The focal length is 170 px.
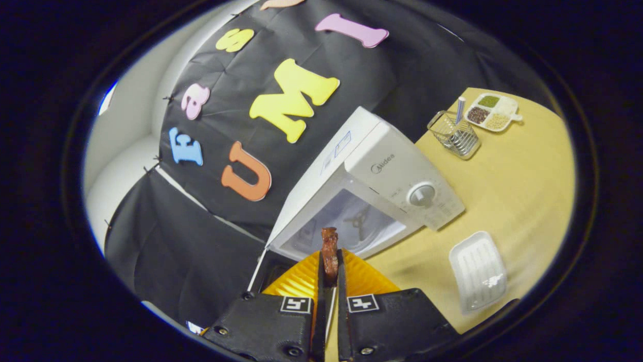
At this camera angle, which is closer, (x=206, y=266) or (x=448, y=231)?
(x=448, y=231)

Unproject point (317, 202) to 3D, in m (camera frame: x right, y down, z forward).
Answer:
(-0.007, 0.039, 0.264)

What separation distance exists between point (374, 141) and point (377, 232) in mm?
304

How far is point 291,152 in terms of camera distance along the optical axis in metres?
0.745

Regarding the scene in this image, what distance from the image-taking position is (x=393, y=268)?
1.042ft

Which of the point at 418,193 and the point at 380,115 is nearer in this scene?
the point at 418,193

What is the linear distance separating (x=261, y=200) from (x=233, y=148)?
0.366 m

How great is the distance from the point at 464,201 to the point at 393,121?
461 mm

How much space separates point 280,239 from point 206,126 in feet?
2.728

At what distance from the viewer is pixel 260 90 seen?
24.09 inches

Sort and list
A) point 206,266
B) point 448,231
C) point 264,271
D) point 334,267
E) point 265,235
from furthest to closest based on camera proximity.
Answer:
point 265,235 > point 206,266 > point 264,271 > point 448,231 > point 334,267

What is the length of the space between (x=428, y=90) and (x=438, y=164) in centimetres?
39.0

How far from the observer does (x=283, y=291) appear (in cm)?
7.2

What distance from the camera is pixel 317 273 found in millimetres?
96

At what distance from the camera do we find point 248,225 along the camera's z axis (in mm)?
1031

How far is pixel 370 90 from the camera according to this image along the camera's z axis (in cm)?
53.4

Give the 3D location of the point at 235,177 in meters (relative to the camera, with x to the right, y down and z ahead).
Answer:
(-0.493, -0.024, 0.854)

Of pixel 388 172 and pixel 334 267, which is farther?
pixel 388 172

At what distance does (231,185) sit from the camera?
2.897 ft

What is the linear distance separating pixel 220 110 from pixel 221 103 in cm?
4.2

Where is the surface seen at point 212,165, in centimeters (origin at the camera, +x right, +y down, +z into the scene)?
(-64.9, -11.4, 82.7)

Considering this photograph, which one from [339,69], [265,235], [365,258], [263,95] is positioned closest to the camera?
[365,258]

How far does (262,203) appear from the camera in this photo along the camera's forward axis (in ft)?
3.019
